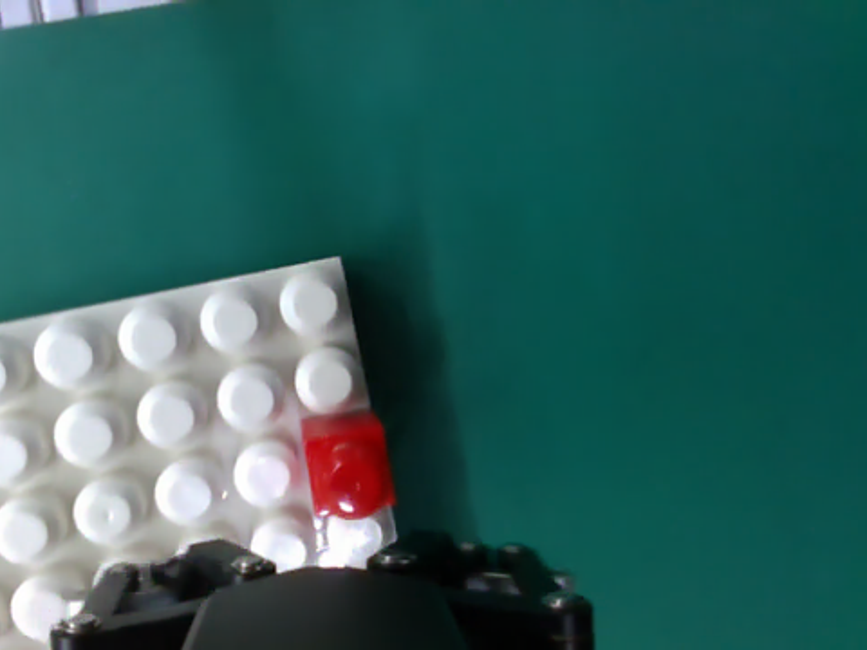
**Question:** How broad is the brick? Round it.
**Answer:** approx. 3 centimetres

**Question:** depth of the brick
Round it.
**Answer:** approx. 31 centimetres

